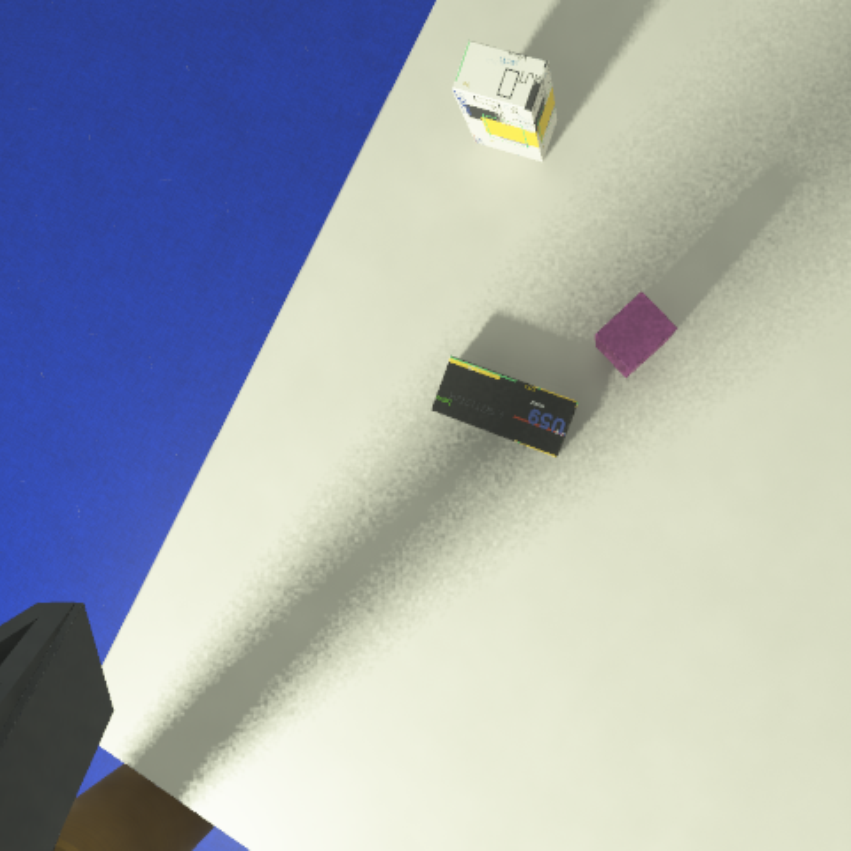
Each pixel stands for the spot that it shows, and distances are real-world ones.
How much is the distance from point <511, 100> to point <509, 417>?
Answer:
16.8 centimetres
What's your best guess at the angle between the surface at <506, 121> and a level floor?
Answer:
90 deg
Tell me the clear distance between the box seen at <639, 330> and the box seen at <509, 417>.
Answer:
2.9 centimetres
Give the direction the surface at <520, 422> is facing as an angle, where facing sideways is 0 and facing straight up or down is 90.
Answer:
90 deg
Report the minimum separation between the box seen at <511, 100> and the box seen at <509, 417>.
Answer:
12.6 centimetres
